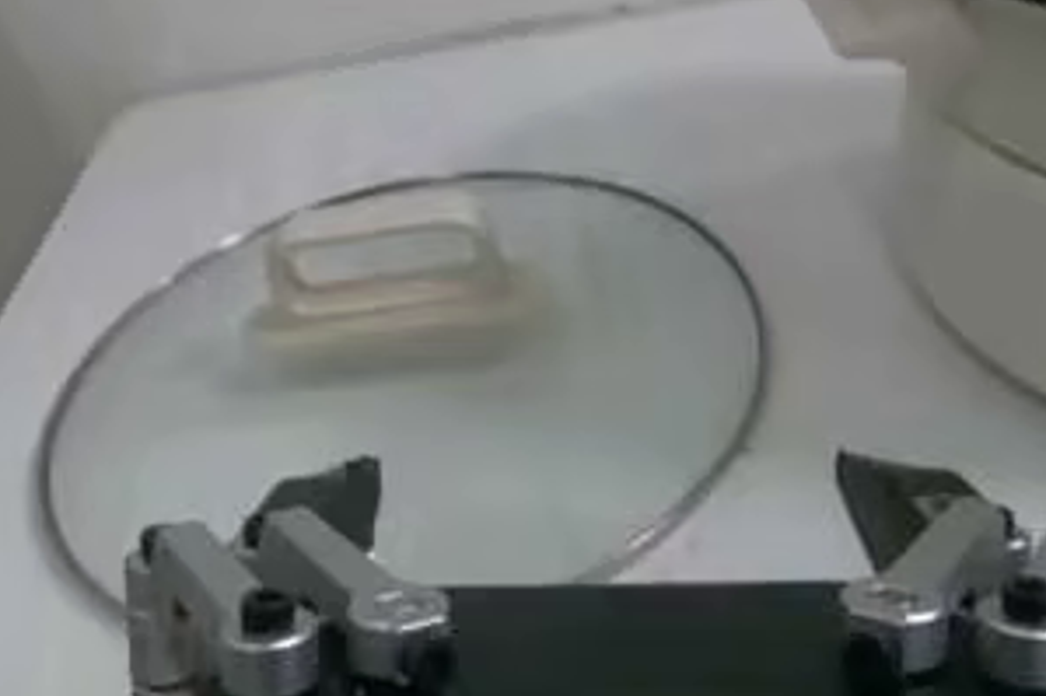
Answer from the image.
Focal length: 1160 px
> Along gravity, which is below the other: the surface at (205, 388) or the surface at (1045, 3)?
surface at (205, 388)
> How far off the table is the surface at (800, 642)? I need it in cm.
15.8
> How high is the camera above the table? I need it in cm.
27.1
